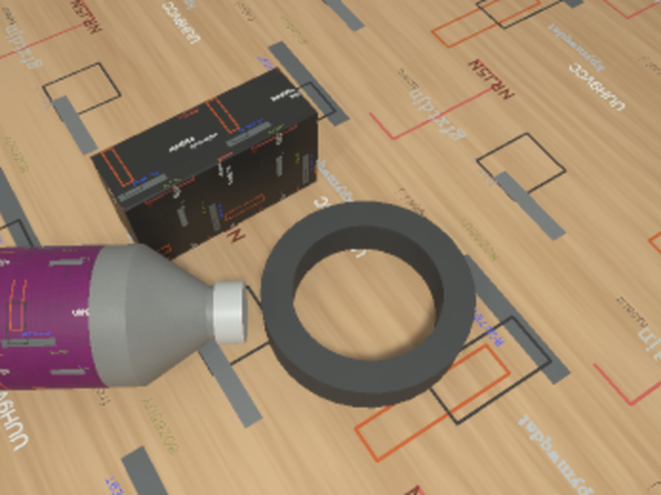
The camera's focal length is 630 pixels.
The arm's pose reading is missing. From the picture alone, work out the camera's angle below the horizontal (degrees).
59 deg

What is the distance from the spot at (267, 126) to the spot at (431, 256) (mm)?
106 millimeters

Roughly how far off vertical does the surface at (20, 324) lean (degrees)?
60 deg

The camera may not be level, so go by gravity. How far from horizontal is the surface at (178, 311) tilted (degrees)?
40 deg

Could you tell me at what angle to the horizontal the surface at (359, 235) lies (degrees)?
88 deg

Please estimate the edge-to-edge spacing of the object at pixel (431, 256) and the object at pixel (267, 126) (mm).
30 millimeters

